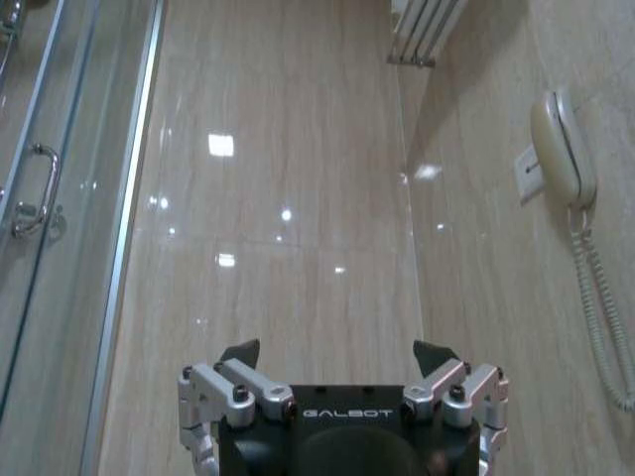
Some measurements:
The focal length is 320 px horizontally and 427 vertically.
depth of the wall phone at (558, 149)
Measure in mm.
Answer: approx. 684 mm
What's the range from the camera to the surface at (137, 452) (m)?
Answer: approx. 0.944 m
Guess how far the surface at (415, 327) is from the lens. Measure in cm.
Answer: approx. 128.1 cm
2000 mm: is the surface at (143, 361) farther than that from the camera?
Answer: no
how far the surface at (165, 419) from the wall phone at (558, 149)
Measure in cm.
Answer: approx. 117.0 cm
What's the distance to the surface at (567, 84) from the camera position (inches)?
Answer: approx. 28.7 in
